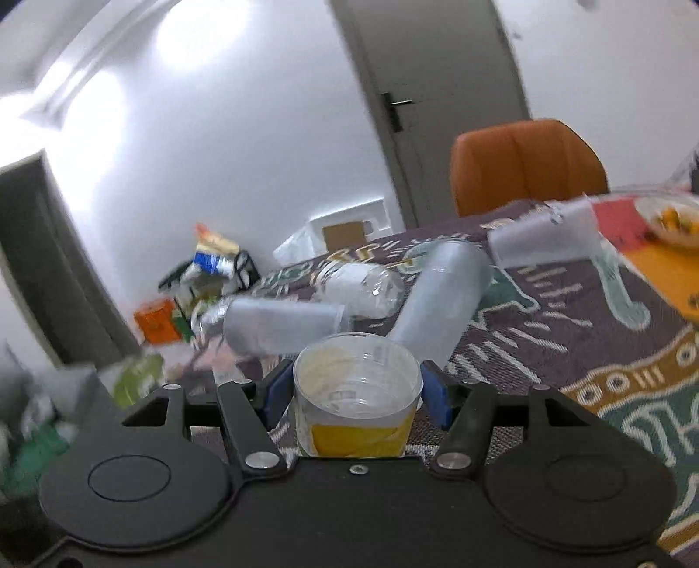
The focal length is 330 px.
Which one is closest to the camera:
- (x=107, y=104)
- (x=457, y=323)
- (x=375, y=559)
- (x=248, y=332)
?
(x=375, y=559)

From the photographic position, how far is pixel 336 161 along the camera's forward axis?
5.612 feet

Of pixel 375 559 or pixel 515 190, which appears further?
pixel 515 190

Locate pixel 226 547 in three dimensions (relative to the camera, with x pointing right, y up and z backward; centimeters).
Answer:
(-1.9, -3.8, -3.4)

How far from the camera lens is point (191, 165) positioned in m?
1.765

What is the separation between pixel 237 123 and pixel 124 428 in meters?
1.975

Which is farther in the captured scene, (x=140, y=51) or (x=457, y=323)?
(x=140, y=51)

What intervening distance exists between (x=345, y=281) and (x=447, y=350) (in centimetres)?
16.1

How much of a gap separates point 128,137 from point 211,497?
8.268ft

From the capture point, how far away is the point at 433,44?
1.328m

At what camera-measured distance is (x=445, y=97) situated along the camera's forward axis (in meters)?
1.468

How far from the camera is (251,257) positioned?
2.037 m

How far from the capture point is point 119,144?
1.689 metres

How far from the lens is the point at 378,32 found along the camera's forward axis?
4.339ft

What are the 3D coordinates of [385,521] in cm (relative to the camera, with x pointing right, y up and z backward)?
(0.4, -3.7, -4.2)

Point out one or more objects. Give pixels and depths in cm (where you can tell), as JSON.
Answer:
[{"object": "bowl", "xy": [668, 218]}, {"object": "yellow lemon label", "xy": [358, 440], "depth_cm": 10.9}, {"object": "crumpled clear bottle", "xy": [362, 284]}, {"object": "patterned table cover", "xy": [568, 349], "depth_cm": 25.8}]

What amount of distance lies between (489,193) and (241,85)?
155.5cm

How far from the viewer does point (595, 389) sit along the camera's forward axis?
20.7cm
